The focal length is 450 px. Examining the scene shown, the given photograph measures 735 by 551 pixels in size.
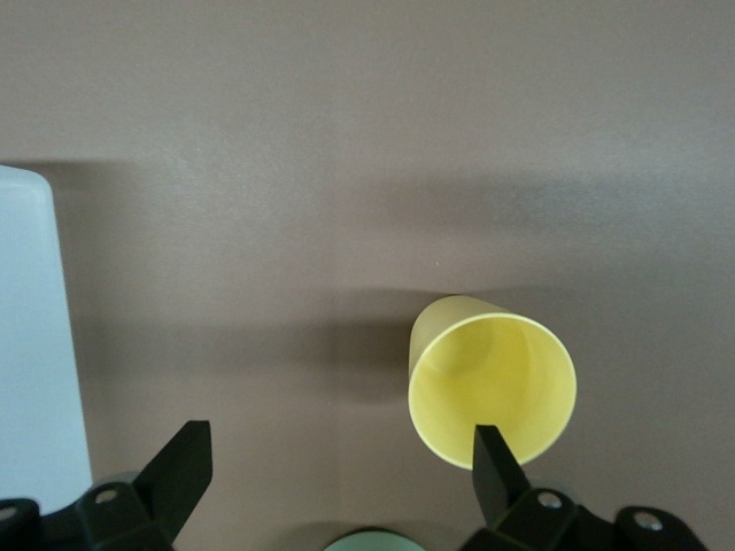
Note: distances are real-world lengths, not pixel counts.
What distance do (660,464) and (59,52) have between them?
0.45m

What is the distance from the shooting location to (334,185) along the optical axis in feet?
0.86

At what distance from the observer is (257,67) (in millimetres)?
250

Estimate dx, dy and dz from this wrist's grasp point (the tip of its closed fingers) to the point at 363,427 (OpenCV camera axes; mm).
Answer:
(5, 35, 128)

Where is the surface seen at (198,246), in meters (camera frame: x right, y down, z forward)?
(-0.104, -0.021, 0.268)

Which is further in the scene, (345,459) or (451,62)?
(345,459)

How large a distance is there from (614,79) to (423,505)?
0.29 m

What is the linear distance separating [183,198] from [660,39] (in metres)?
0.29

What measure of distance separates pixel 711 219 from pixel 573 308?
9.9cm

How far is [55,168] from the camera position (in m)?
0.26

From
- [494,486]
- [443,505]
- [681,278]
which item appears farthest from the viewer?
[443,505]

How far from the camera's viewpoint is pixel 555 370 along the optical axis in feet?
0.72

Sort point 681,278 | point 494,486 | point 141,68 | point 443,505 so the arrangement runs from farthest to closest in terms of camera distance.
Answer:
point 443,505
point 681,278
point 141,68
point 494,486

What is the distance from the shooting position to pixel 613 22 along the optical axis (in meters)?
0.25

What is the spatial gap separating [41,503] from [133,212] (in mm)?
210

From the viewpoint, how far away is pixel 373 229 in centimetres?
26.8

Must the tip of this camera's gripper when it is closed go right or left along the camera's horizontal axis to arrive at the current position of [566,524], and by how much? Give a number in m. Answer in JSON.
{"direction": "right", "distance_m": 0.053}

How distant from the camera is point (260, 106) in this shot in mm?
253

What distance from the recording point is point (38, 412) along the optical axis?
0.29 m

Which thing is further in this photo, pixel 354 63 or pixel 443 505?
pixel 443 505

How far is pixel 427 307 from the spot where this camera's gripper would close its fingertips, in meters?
0.13

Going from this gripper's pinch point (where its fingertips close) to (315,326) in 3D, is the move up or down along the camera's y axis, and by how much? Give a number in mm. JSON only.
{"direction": "up", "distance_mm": 33}

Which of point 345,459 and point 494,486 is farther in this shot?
point 345,459

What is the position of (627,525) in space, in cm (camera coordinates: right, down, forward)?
(5.5, 5.2, 9.4)

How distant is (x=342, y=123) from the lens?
25.6 cm

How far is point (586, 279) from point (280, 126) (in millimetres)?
207

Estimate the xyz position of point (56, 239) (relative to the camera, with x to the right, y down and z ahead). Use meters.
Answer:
(-0.189, -0.025, 0.265)
